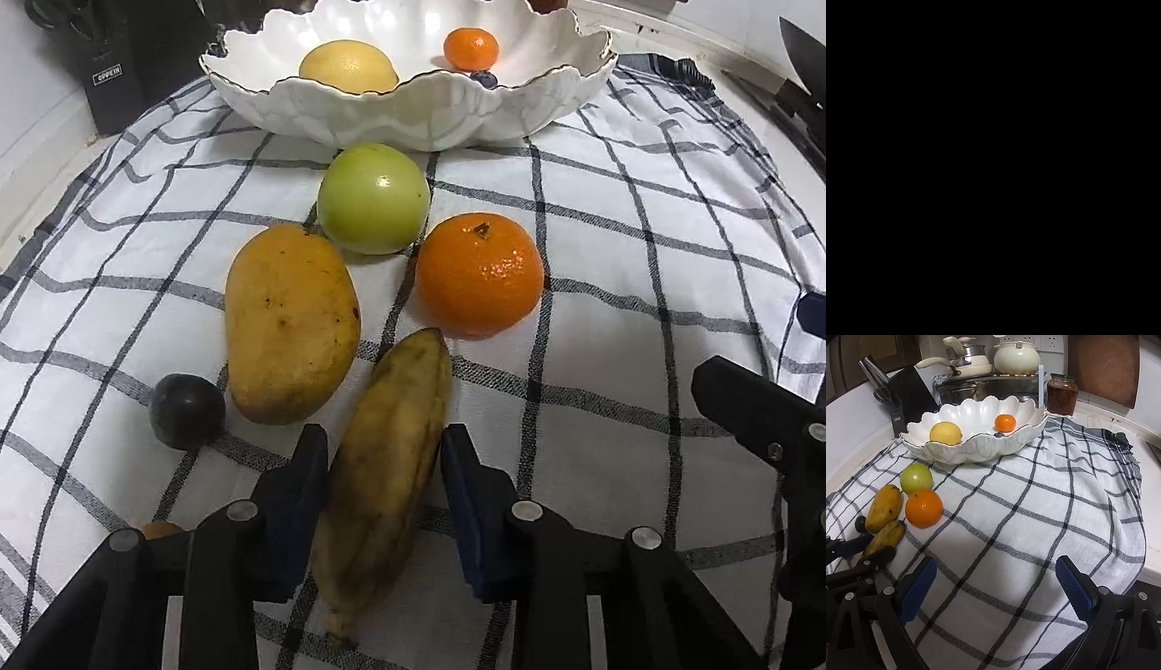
Find the depth of the spotted banana at (x=388, y=479).
0.105 metres
If I'm looking through this camera, how far away is the orange at (x=479, y=274)?
0.133 metres
Work out how far the dark plum at (x=187, y=413) is from the camera's viewpoint.
0.122 metres
The small mandarin at (x=471, y=49) — depth?
0.265 metres
Distance of the lemon at (x=349, y=66) from the lens?
0.202 metres
Give me the range from the camera to the mango at (x=290, y=320).
0.124 metres
How far is the scalloped white bowl at (x=422, y=102) from the point at (x=508, y=2)?
0.248 metres
Where along the depth axis is the green apple at (x=374, y=198), counting from the camera?
0.150 metres
